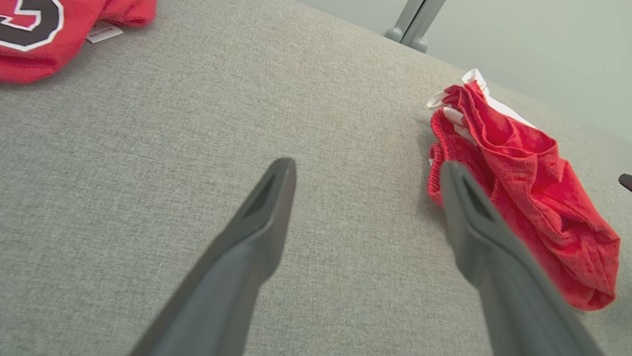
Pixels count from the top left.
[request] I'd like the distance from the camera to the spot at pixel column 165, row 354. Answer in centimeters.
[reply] Maybe 6.1 centimeters.
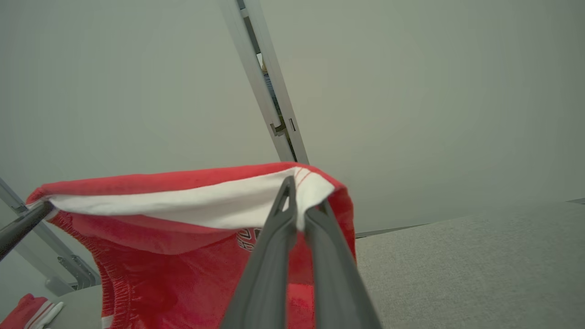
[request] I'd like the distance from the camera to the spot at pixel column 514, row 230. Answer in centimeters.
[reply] Maybe 31.1 centimeters.
